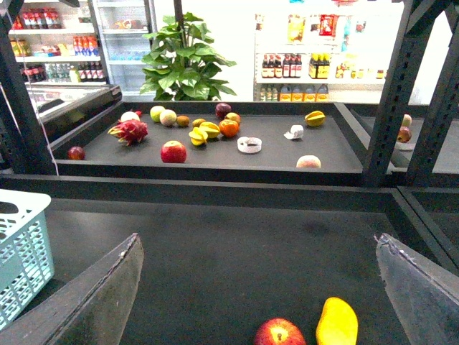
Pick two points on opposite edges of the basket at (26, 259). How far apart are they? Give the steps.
Physical size ~ 21.9 cm
Edge pixels: (26, 192), (26, 305)
Size in the image = 305 - 192 = 113 px
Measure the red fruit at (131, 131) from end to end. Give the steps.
Physical size ~ 14.0 cm
Edge pixels: (116, 136), (147, 127)
Size in the image = sqrt((147 - 116)**2 + (136 - 127)**2) = 32 px
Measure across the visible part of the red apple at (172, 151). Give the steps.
Physical size ~ 9.1 cm
Edge pixels: (161, 151), (186, 151)
Size in the image = 186 - 161 = 25 px
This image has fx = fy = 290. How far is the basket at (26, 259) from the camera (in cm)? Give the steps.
Depth = focal length * physical size / size in the image = 290 * 21.9 / 113 = 56.2 cm
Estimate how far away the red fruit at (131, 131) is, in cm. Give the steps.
Depth = focal length * physical size / size in the image = 290 * 14.0 / 32 = 126.9 cm
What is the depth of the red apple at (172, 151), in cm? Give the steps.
Depth = focal length * physical size / size in the image = 290 * 9.1 / 25 = 105.6 cm
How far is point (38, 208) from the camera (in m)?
0.534
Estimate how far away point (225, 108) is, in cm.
147.9
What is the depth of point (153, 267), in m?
0.647
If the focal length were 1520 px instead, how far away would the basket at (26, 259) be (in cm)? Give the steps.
Depth = focal length * physical size / size in the image = 1520 * 21.9 / 113 = 294.6 cm
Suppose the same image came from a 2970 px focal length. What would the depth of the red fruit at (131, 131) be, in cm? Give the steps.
Depth = focal length * physical size / size in the image = 2970 * 14.0 / 32 = 1299.4 cm
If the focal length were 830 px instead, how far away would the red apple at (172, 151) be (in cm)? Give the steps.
Depth = focal length * physical size / size in the image = 830 * 9.1 / 25 = 302.1 cm
